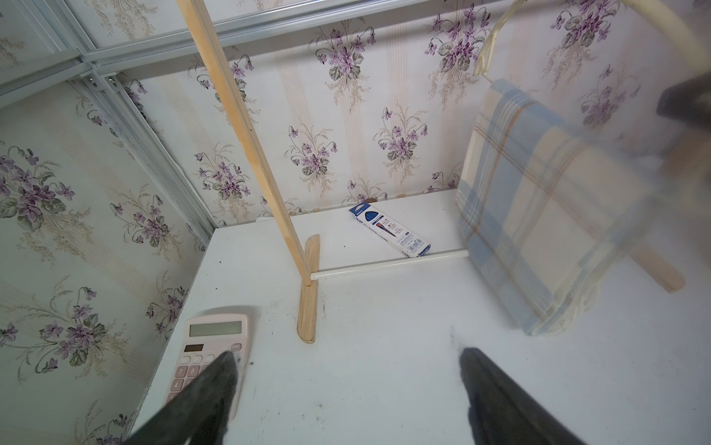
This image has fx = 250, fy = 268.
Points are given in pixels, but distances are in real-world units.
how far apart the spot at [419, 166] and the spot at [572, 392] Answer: about 46.5 centimeters
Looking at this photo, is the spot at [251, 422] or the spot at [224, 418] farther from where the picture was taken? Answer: the spot at [251, 422]
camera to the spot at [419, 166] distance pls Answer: about 62.5 centimeters
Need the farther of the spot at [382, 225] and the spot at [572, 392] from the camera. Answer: the spot at [382, 225]
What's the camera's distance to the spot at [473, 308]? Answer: about 41.6 centimeters
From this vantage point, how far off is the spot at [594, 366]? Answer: about 32.3 centimeters
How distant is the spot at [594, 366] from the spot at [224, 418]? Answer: about 44.5 centimeters
